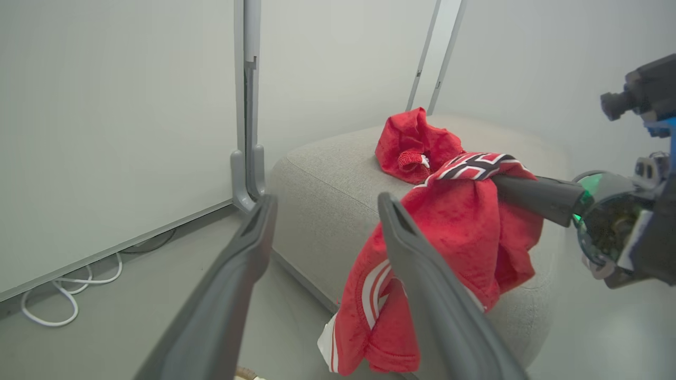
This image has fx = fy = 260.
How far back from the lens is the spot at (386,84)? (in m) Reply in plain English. The distance between the camera and the spot at (386,84) comes out to 1.247 m.
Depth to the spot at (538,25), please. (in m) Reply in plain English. The image puts the spot at (538,25) at a depth of 1.035 m.
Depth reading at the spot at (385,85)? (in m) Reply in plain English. Seen from the camera, the spot at (385,85) lies at a depth of 1.244 m.
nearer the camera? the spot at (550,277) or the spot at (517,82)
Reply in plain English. Between the spot at (550,277) and the spot at (517,82), the one closer to the camera is the spot at (550,277).
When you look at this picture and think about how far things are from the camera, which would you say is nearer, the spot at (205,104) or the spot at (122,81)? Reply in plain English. For the spot at (205,104) versus the spot at (122,81), closer to the camera is the spot at (122,81).
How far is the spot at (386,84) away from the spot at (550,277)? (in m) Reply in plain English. Measured in 3D, the distance from the spot at (386,84) to the spot at (550,277) is 1.088 m.
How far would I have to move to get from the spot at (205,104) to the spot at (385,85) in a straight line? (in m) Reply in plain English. The estimated distance from the spot at (385,85) to the spot at (205,104) is 0.869 m.
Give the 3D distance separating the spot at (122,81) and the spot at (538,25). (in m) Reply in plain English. The 3D distance between the spot at (122,81) and the spot at (538,25) comes to 1.446 m.
